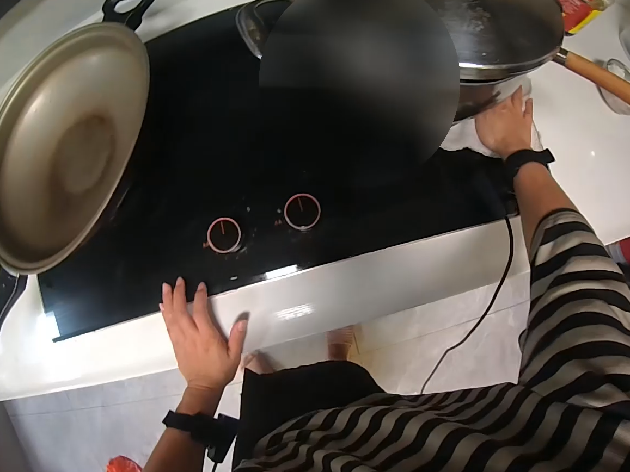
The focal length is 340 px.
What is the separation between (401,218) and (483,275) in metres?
0.164

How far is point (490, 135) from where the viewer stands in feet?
1.284

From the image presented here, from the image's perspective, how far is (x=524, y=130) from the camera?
1.309 feet

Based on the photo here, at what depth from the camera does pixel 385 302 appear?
1.386 ft

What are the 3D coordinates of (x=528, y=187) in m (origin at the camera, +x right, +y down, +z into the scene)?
(0.235, -0.063, 0.316)

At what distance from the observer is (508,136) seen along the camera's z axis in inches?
14.78

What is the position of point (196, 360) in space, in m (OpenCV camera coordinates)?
(-0.155, 0.157, 0.391)

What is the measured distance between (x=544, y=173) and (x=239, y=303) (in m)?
0.412

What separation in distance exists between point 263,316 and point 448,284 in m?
0.248

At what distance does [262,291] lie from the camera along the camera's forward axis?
42.5 cm

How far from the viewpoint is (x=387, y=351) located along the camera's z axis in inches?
45.95

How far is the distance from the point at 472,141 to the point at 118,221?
1.878 ft

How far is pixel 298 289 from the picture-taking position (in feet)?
1.386

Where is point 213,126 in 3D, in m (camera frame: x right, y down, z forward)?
(-0.177, -0.197, 0.553)

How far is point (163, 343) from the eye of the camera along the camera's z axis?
1.393 feet

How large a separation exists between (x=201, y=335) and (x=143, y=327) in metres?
0.113

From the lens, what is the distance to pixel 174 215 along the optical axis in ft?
1.825

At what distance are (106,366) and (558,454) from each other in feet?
1.899
